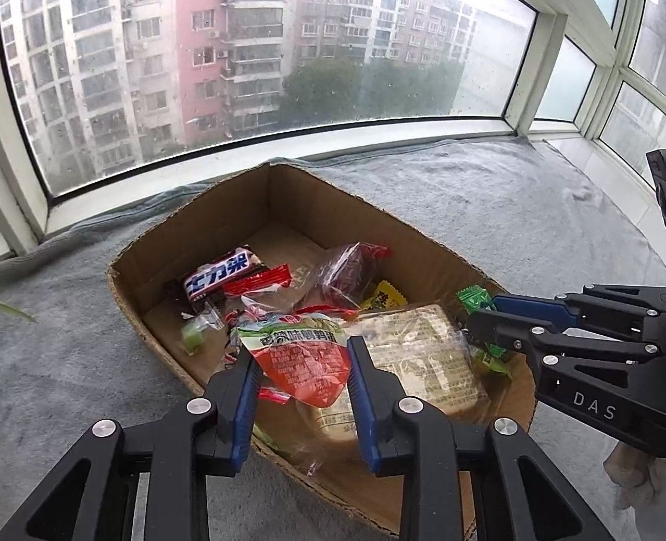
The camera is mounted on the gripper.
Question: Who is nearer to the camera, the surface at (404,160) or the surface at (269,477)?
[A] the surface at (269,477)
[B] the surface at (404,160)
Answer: A

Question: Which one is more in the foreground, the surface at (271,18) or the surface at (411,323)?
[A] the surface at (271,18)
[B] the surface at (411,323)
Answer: B

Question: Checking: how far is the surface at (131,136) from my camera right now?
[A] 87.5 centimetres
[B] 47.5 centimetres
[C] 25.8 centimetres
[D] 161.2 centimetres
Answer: C

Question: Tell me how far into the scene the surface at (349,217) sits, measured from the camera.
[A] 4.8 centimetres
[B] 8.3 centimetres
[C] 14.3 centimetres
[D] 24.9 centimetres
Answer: D

